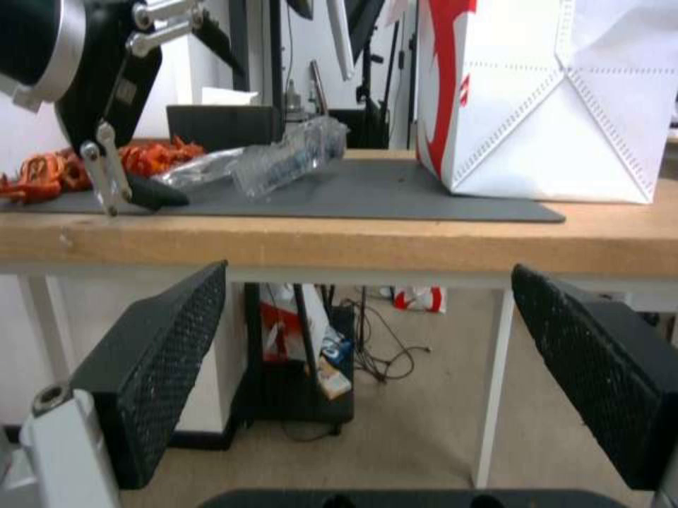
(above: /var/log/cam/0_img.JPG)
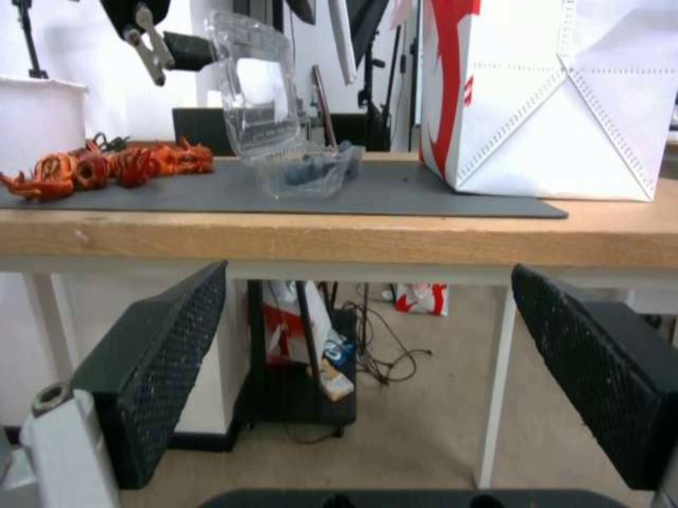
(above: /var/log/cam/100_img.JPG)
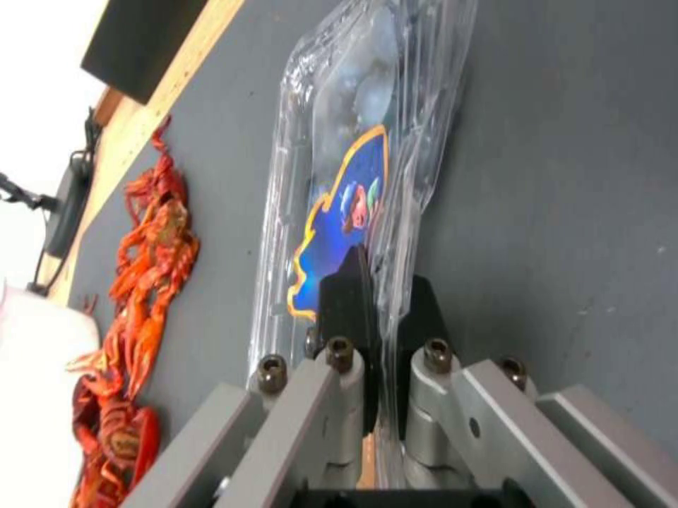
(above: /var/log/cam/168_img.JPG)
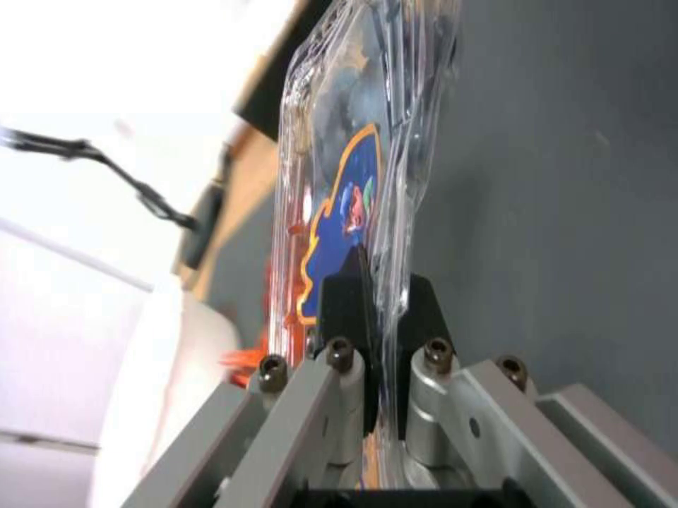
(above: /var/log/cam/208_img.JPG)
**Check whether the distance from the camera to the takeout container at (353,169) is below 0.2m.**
yes

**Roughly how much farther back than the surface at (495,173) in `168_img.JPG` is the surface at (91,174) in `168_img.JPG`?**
Compared with the surface at (495,173) in `168_img.JPG`, the surface at (91,174) in `168_img.JPG` is farther from the lens by 0.469m.

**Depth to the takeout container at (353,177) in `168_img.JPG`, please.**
The distance from the camera to the takeout container at (353,177) in `168_img.JPG` is 0.139m.

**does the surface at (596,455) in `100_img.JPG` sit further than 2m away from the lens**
no

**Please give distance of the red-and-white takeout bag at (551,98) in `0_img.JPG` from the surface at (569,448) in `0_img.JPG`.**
The segment joining the red-and-white takeout bag at (551,98) in `0_img.JPG` and the surface at (569,448) in `0_img.JPG` has a length of 1.162m.

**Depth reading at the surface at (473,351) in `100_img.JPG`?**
Looking through the camera, the surface at (473,351) in `100_img.JPG` is about 1.634m away.

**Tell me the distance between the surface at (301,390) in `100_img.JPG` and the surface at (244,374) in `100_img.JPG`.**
distance from the surface at (301,390) in `100_img.JPG` to the surface at (244,374) in `100_img.JPG` is roughly 0.223m

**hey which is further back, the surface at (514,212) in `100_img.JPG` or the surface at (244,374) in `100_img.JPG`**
Depth comparison of the surface at (514,212) in `100_img.JPG` and the surface at (244,374) in `100_img.JPG`: the farther is the surface at (244,374) in `100_img.JPG`.

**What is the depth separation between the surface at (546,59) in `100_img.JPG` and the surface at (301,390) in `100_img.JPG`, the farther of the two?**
The depth offset of the surface at (301,390) in `100_img.JPG` relative to the surface at (546,59) in `100_img.JPG` is 0.923m.

